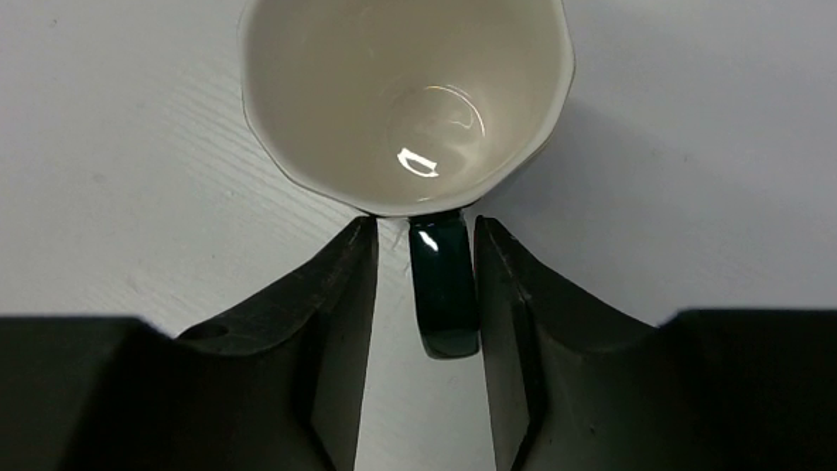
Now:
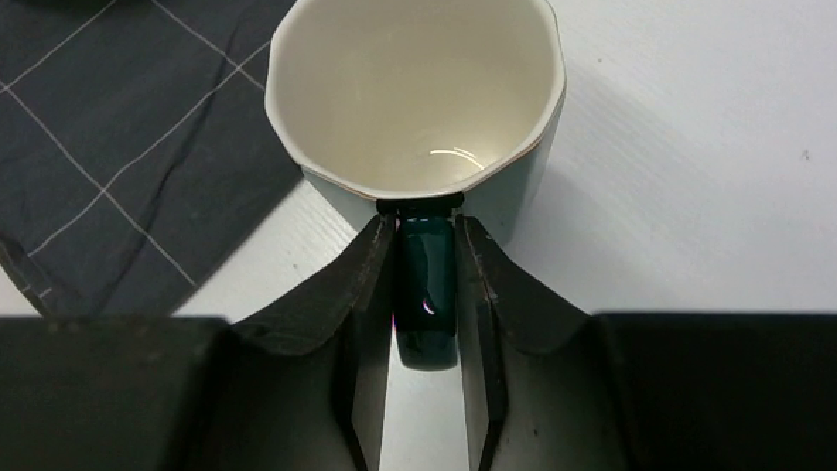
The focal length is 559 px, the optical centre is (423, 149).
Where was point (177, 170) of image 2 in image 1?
out of view
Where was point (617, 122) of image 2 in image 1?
out of view
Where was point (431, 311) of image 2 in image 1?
moved
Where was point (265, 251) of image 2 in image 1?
out of view
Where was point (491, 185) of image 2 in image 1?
moved
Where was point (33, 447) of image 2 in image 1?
on the gripper
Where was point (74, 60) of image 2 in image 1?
out of view
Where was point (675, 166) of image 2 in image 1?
out of view
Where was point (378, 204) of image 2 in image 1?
moved
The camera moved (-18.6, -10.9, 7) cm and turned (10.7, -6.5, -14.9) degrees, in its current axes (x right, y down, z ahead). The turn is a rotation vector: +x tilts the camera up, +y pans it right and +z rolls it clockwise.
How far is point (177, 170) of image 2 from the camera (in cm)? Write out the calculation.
In image 1: out of view, so can't triangulate
Depth ~ 26.8 cm
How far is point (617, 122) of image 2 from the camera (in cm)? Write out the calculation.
In image 1: out of view, so can't triangulate
Depth ~ 25.8 cm
